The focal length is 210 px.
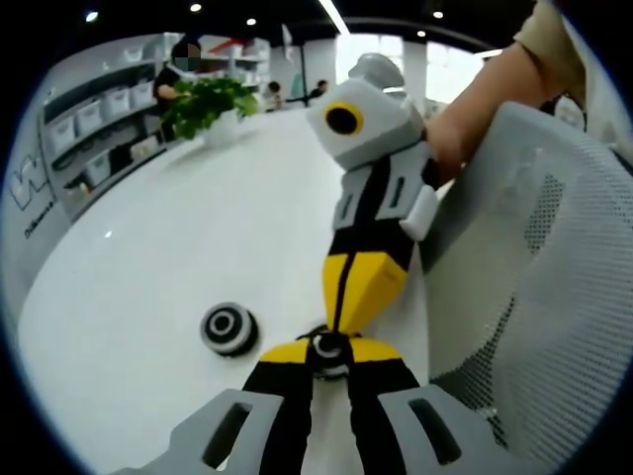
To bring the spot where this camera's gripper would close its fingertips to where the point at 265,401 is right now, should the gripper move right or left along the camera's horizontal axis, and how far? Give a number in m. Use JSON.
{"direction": "left", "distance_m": 0.023}

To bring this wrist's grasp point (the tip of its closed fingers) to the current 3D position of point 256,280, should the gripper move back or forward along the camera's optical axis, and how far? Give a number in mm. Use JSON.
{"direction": "forward", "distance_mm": 72}

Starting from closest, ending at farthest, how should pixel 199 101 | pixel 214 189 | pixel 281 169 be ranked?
1. pixel 214 189
2. pixel 281 169
3. pixel 199 101

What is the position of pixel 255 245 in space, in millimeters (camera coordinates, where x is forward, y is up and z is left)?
(224, -2, 76)

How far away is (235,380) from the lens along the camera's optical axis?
0.386 feet

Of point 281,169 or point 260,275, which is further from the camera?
point 281,169

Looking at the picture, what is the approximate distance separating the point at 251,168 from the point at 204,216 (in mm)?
178

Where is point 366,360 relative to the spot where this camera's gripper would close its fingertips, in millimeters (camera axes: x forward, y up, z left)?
(-34, 7, -15)

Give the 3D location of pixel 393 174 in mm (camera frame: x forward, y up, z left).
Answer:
(129, 45, -45)

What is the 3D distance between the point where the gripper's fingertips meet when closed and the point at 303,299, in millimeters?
61

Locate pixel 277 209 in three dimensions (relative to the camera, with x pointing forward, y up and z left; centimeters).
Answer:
(27.8, 4.7, 6.3)

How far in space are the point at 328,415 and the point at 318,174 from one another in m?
0.344

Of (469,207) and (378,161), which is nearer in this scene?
(378,161)

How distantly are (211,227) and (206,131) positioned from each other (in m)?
0.550

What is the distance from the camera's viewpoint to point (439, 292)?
0.193 meters

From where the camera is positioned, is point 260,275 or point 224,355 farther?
point 260,275

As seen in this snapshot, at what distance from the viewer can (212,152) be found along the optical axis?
0.588 m

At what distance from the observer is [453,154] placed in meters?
0.157

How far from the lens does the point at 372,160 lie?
15.1 centimetres

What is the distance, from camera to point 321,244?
22.0 centimetres

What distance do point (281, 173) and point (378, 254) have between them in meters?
0.320

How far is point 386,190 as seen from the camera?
0.454ft

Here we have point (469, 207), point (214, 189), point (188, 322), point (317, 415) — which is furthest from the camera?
point (214, 189)

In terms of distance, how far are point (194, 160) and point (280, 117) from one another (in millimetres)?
750

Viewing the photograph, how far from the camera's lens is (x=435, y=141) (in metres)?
0.152

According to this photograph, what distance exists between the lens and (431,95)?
331.4 centimetres

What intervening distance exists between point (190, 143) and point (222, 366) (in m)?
1.165
